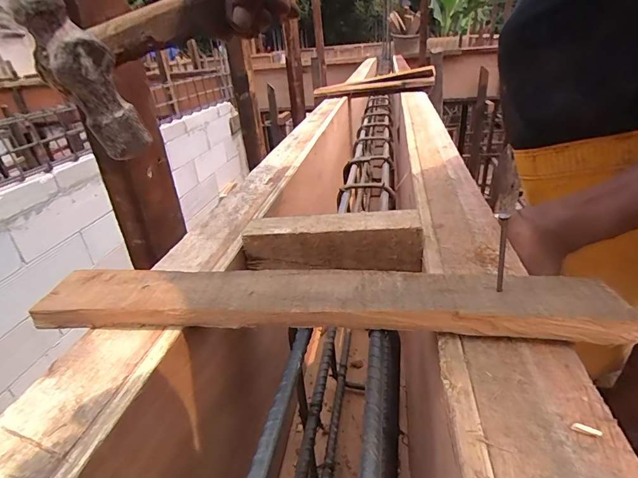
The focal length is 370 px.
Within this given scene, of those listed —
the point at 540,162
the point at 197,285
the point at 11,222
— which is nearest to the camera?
the point at 197,285

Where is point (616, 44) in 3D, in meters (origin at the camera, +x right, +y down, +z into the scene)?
(0.282, -0.184, 0.353)

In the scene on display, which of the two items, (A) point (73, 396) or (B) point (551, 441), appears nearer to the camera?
(B) point (551, 441)

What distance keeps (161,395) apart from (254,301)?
0.238 ft

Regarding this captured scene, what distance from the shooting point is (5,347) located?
1.313 metres

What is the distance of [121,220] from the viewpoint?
0.477 meters

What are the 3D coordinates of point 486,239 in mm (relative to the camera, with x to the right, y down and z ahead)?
(135, 1, 299)

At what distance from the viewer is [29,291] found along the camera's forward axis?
4.923 ft

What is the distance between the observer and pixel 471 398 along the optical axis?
6.86 inches

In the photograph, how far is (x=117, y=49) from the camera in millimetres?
224

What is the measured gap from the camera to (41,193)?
1526 mm

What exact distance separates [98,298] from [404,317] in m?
0.195

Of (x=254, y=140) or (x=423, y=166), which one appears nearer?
(x=423, y=166)

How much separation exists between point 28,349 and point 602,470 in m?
1.741

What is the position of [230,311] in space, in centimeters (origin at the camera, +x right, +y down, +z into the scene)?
(-5.2, 4.3, 21.6)

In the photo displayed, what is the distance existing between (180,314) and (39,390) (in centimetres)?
7.9

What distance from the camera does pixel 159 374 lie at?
0.674ft

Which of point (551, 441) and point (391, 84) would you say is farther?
point (391, 84)

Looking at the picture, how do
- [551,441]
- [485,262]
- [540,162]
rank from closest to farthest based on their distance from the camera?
1. [551,441]
2. [485,262]
3. [540,162]

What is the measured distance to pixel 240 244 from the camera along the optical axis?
0.322m

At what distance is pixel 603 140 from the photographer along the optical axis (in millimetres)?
397

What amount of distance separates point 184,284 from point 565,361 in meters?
0.222

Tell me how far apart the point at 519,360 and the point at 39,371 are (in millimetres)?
1872
